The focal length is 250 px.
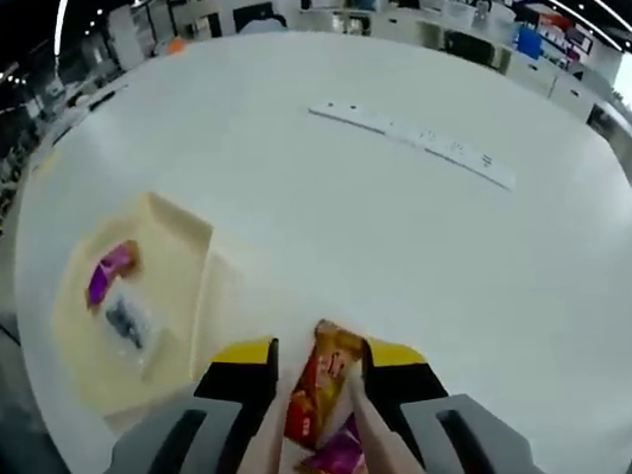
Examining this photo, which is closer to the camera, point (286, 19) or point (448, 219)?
point (448, 219)

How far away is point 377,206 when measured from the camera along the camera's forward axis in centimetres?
22.6

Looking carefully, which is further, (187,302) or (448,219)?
(448,219)

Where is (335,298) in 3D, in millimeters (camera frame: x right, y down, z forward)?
(14, 45, 180)

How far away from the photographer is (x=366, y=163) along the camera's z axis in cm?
26.1

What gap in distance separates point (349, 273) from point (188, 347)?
0.446 feet

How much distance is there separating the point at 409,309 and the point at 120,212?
295 millimetres

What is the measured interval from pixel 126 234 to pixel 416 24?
2275mm

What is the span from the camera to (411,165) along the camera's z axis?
0.256 m

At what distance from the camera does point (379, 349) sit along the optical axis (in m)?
0.096

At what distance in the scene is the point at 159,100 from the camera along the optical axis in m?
0.471

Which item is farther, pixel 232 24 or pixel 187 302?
pixel 232 24

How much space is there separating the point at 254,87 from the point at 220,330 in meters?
0.438

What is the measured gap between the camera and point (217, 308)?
180 millimetres

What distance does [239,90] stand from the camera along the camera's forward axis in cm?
41.4

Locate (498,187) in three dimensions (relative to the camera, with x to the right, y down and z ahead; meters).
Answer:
(0.210, -0.057, 0.232)

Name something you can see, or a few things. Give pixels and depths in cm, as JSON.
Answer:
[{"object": "snack packet", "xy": [323, 387], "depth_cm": 13.5}, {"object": "worktop", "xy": [422, 241], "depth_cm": 20.1}, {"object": "tray", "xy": [174, 256], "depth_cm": 20.2}]

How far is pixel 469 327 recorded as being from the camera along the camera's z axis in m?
0.156
